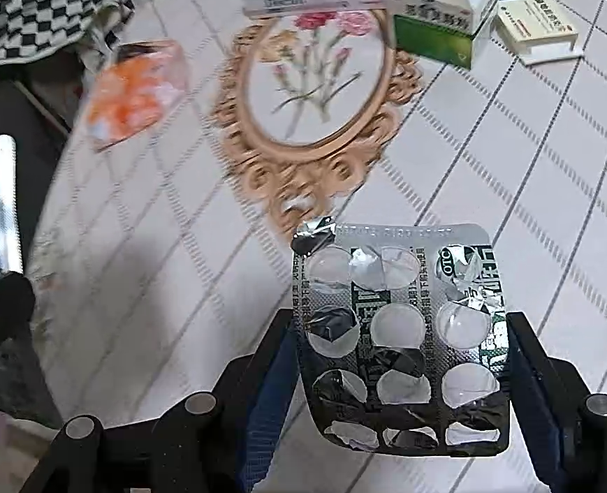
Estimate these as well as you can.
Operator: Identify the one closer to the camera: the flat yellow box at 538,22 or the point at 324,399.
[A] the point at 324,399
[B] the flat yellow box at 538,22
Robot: [A]
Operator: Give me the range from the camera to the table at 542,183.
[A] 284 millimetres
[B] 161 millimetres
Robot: [A]
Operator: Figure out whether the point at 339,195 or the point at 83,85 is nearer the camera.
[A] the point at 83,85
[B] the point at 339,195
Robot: [B]
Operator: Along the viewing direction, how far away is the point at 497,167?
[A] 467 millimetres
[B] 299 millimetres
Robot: [B]
